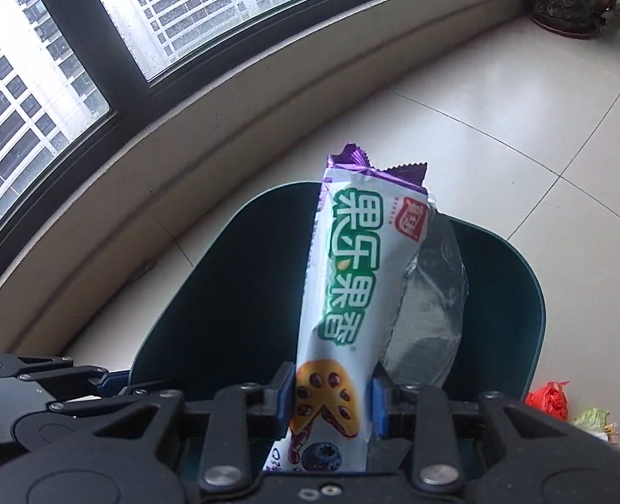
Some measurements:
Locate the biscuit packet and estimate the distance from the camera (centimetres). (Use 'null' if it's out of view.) 340,302, 11.4 cm
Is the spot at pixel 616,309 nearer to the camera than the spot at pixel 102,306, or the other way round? the spot at pixel 616,309
